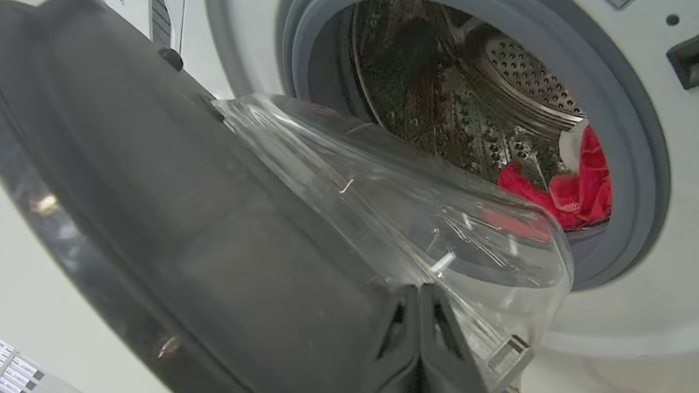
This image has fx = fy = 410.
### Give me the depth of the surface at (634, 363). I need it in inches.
Approx. 12.7 in.

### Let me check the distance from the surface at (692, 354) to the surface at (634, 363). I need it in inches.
Approx. 2.5 in.

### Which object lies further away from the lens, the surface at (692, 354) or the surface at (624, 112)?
The surface at (692, 354).

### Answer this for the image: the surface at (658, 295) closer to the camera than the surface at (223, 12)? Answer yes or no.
Yes.

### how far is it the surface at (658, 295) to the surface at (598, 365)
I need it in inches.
Approx. 6.0 in.

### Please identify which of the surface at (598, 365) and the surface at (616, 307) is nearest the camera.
The surface at (616, 307).

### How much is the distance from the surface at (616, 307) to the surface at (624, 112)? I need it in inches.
Approx. 7.4 in.

